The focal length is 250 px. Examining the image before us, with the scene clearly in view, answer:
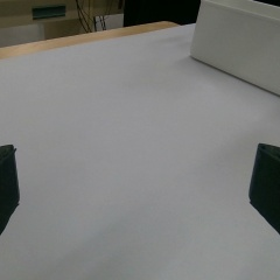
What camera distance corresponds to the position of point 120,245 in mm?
173

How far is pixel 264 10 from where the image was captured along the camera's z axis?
440mm

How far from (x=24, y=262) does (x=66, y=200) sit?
2.10 inches

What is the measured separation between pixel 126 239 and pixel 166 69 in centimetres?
30.3

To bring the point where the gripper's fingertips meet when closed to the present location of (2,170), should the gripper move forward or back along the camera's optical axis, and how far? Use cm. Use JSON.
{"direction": "back", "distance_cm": 3.9}

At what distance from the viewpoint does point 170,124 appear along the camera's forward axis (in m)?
0.296

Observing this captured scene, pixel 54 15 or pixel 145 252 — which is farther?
pixel 54 15

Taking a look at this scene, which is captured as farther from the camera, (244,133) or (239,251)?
(244,133)

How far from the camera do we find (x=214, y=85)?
39.3 centimetres

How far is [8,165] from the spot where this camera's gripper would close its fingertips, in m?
0.052

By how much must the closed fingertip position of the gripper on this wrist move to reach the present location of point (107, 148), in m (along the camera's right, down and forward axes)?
(-0.027, 0.001, 0.133)

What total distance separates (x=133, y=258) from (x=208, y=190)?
9.3 cm

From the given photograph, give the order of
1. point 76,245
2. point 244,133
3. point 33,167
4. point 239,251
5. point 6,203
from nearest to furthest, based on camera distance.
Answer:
point 6,203 → point 76,245 → point 239,251 → point 33,167 → point 244,133

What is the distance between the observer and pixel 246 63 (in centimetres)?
40.4

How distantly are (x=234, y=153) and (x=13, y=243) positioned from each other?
221mm

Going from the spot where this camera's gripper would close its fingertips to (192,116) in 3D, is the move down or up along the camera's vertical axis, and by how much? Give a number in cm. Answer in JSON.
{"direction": "up", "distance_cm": 3.7}

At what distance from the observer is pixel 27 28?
214.9 cm

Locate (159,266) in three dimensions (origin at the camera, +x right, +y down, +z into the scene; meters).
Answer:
(0.012, 0.082, 0.167)

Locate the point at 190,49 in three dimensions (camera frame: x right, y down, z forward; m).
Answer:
(0.088, -0.160, 0.461)

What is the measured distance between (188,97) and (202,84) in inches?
2.02

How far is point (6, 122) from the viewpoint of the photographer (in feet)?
0.817

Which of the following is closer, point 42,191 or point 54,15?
point 42,191

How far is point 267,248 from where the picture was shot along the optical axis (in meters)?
0.194

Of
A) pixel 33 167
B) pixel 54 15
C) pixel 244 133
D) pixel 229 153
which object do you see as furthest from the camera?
pixel 54 15

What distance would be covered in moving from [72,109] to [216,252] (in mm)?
202

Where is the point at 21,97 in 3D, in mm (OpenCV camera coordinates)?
(-143, -51, 289)

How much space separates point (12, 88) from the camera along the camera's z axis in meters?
0.301
